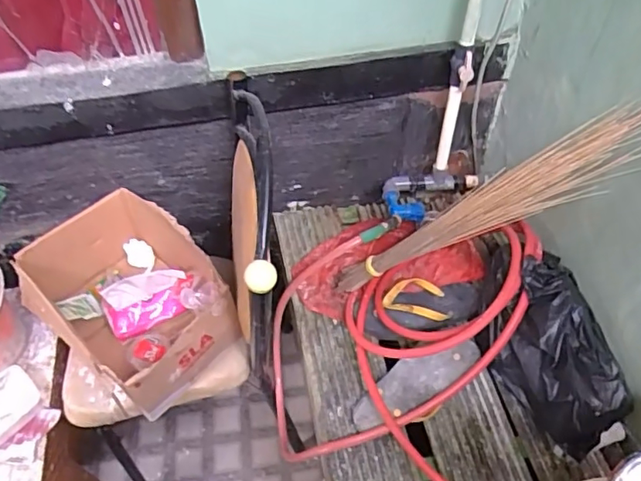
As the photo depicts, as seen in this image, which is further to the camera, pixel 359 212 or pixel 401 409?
pixel 359 212

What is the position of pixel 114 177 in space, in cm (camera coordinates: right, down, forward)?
(-39.8, -12.1, 106.2)

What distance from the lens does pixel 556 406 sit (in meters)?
0.848

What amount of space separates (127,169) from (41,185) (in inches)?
6.28

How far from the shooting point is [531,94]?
974mm

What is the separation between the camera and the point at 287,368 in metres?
1.610

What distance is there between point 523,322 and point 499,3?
0.507 meters

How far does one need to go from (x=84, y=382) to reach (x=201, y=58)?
63.5 cm

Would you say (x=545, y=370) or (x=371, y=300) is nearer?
(x=545, y=370)

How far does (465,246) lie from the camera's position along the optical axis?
1.136m

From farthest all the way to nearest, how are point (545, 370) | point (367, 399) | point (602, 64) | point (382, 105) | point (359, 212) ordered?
point (359, 212), point (382, 105), point (367, 399), point (545, 370), point (602, 64)

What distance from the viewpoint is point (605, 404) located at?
0.792 metres

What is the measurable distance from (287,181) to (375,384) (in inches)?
18.26

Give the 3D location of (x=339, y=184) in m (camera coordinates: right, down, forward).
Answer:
(0.041, -0.123, 1.205)

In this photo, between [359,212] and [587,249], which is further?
[359,212]

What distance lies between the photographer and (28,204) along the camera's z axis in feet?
3.499

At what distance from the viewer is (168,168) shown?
108.5 centimetres

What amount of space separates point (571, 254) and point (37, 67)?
0.932m

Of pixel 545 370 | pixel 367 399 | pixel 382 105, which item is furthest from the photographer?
pixel 382 105

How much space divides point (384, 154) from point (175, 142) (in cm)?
43.1

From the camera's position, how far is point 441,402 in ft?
3.012

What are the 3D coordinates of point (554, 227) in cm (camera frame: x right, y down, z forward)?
(40.4, -2.2, 94.2)

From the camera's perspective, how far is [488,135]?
116.0cm
